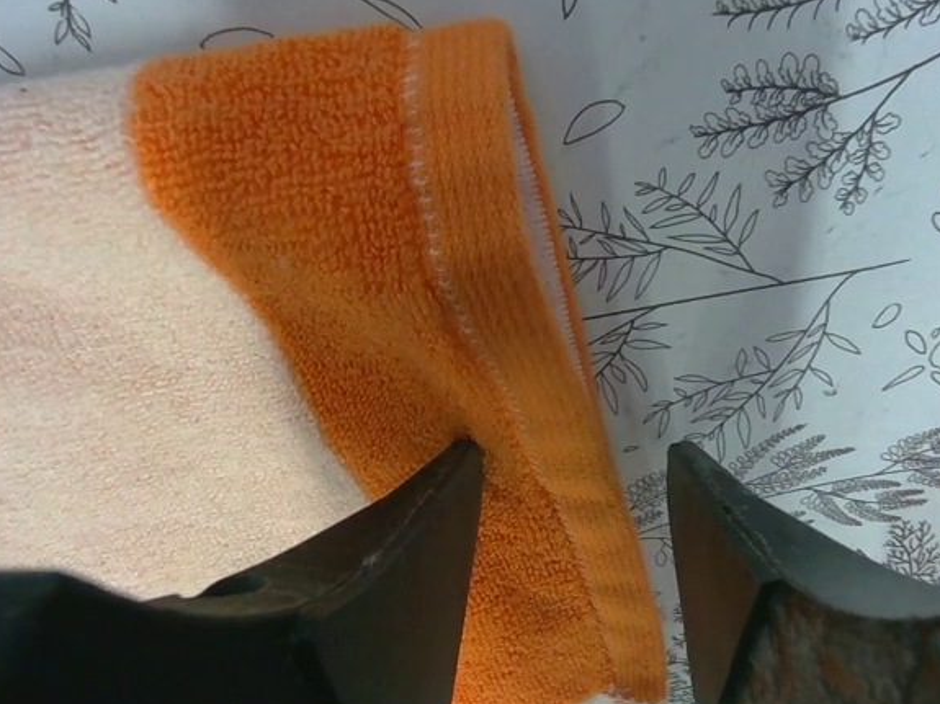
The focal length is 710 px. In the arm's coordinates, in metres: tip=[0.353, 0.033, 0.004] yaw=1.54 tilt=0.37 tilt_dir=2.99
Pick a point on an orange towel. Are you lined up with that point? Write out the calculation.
Orange towel: pixel (326, 154)
Where the gripper would land: (571, 450)
Error right in the image ≈ -0.037 m
Error up in the image ≈ 0.065 m
Image right, in the arm's axes = (cos(yaw), sin(yaw)) = (cos(1.54), sin(1.54)) = (0.031, 1.000)
Image up, in the arm's axes = (-sin(yaw), cos(yaw)) = (-1.000, 0.031)
Move = error right · image right + error up · image up = -0.037 · (0.031, 1.000) + 0.065 · (-1.000, 0.031) = (-0.066, -0.035) m
Goal = tip + move = (0.353, 0.033) + (-0.066, -0.035) = (0.287, -0.002) m
Length of the move = √((-0.066)² + (-0.035)²) = 0.075 m
Lined up (within 0.02 m)? 0.075 ≥ 0.02, so no
